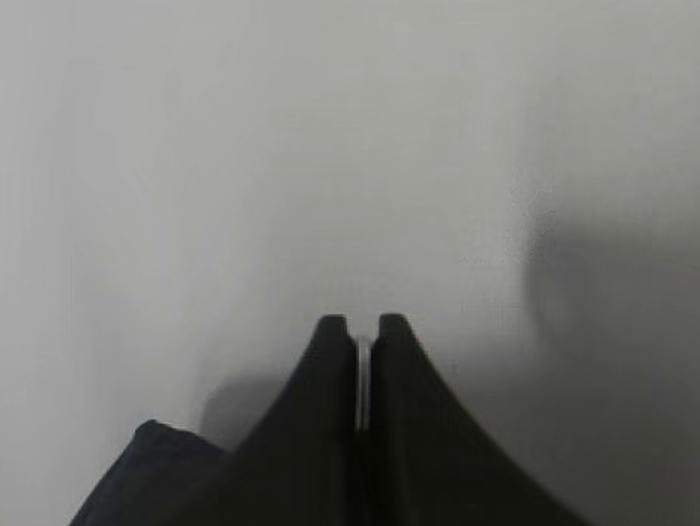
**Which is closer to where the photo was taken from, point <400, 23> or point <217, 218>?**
Point <400, 23>.

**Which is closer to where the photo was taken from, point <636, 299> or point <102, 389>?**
Point <636, 299>.

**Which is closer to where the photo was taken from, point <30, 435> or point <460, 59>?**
Point <460, 59>.

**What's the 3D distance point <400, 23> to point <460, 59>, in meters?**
0.019 metres.

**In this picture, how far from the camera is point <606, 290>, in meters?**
0.165 metres.

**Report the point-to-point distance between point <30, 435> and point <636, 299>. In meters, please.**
0.210 metres.

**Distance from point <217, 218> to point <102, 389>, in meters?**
0.076 metres.

